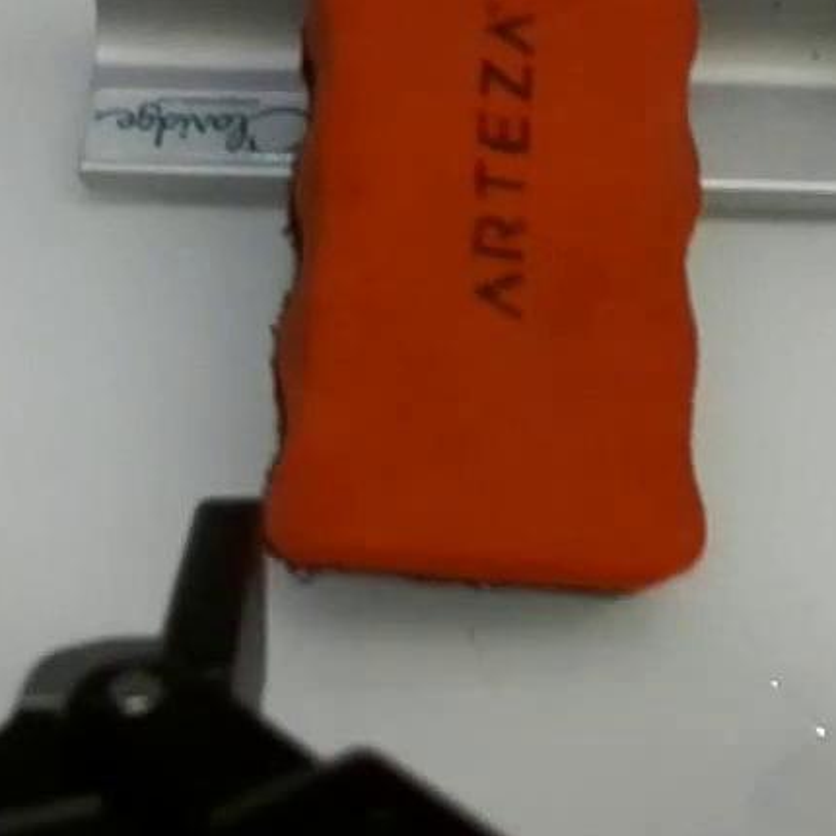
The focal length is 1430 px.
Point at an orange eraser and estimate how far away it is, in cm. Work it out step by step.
Location: (498, 199)
Edge pixels: (296, 184), (696, 213)
Apparent size = √((696 − 296)² + (213 − 184)²) = 401 px
Actual size ≈ 5.3 cm
Distance = focal length × actual size ÷ apparent size = 1430 × 5.3 ÷ 401 = 18.9 cm
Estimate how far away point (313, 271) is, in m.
0.183
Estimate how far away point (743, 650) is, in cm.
20.8
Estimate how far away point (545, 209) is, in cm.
18.9
